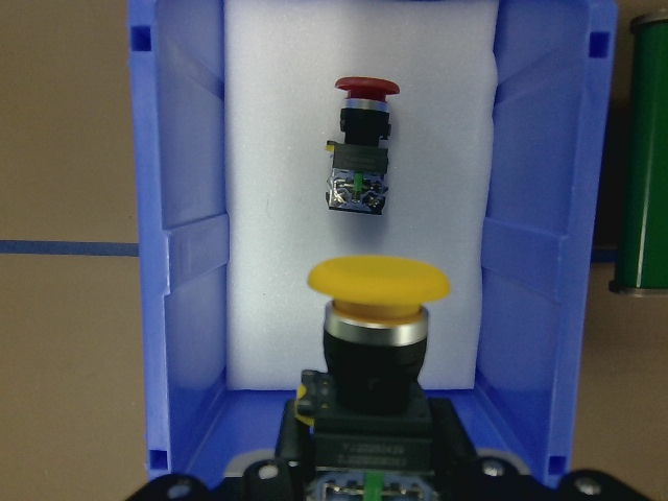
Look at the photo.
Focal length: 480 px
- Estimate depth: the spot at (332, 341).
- 13.4 cm
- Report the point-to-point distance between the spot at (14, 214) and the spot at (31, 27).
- 13.0 cm
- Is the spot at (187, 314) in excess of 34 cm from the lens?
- no
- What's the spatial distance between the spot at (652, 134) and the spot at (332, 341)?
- 24.6 cm
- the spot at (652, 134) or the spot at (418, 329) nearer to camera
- the spot at (418, 329)
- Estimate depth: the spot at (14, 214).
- 34.7 cm
